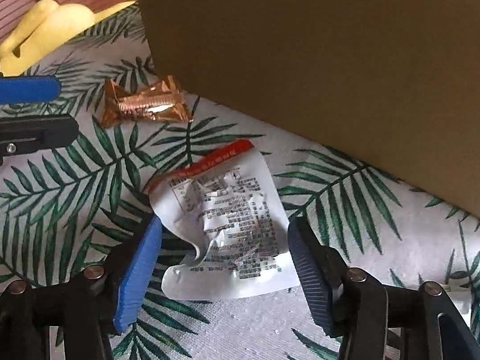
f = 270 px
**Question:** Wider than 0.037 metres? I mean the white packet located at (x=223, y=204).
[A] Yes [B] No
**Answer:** A

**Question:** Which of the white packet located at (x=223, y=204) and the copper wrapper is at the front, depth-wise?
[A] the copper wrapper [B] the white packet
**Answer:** B

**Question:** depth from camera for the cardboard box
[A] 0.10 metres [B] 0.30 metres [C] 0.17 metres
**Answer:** A

